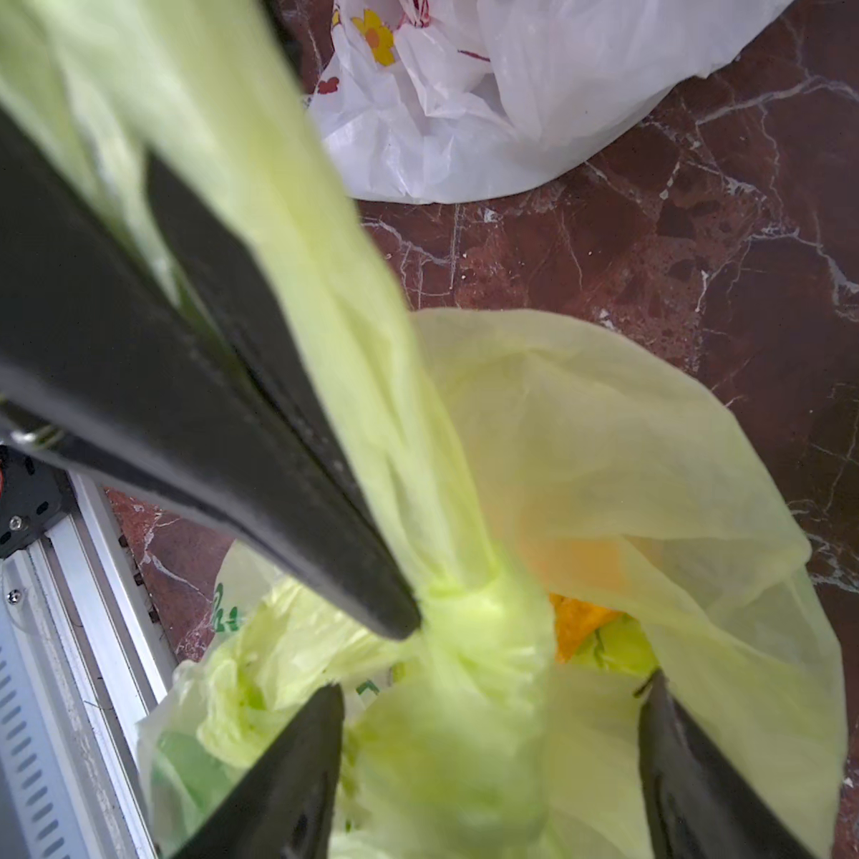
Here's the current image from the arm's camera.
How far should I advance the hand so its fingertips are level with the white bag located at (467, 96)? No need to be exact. about 309 millimeters
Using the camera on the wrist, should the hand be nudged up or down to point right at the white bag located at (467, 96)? up
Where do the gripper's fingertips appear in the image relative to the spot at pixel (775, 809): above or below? above
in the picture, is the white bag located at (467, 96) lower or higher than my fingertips higher
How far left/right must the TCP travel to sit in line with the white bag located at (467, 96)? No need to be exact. left by 16 millimeters
